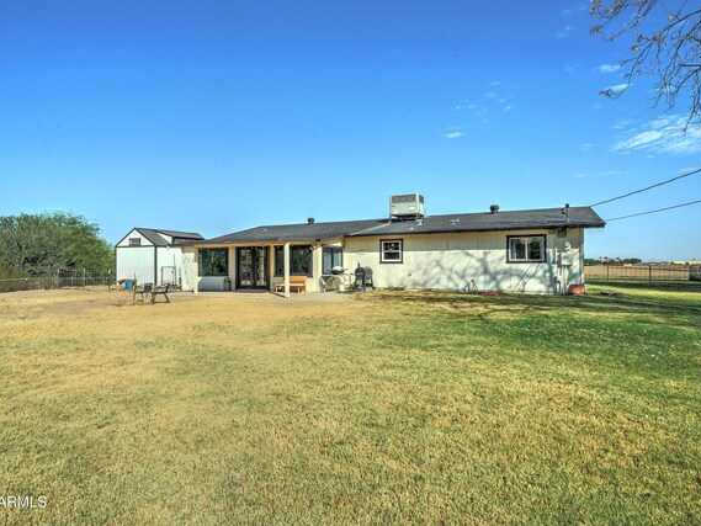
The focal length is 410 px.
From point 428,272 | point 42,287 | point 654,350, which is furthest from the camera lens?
point 42,287

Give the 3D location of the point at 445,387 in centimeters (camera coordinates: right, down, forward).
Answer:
(107, 141, 464)

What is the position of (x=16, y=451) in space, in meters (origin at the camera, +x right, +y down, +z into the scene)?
(-2.58, 1.46, 3.19)

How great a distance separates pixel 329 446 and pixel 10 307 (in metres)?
16.0

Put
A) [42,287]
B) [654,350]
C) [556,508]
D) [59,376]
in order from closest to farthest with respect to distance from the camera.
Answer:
[556,508]
[59,376]
[654,350]
[42,287]

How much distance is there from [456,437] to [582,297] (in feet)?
47.5

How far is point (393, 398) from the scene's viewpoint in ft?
14.1

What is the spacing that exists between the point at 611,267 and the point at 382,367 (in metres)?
40.7

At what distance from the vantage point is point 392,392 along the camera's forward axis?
14.7 ft

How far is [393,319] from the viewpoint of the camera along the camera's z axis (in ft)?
32.9

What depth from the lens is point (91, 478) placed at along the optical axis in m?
2.79

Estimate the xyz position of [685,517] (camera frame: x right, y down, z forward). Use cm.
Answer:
(187, 142, 228)

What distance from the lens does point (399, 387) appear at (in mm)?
4665

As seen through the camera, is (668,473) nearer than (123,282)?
Yes

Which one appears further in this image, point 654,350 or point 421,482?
point 654,350

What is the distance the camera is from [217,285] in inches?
820

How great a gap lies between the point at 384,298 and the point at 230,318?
21.1ft

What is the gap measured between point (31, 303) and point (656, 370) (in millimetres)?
18935

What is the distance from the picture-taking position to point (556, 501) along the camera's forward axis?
8.01 ft

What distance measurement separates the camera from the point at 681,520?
226 centimetres

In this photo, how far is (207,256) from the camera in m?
20.9

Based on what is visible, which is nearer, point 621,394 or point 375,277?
point 621,394

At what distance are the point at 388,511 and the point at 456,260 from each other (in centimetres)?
1685
